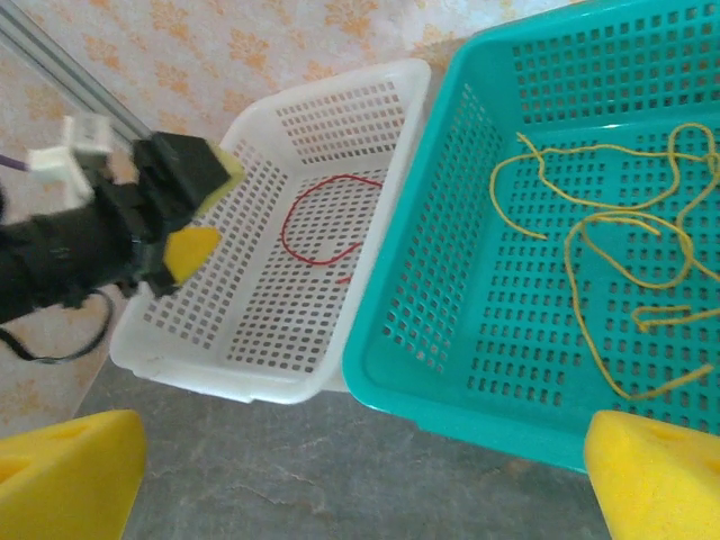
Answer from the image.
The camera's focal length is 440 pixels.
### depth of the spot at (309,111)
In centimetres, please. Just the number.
52.1

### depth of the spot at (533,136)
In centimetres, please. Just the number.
44.1

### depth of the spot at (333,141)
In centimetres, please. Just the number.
53.9

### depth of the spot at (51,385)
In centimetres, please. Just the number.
60.4

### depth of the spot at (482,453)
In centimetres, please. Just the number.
31.2

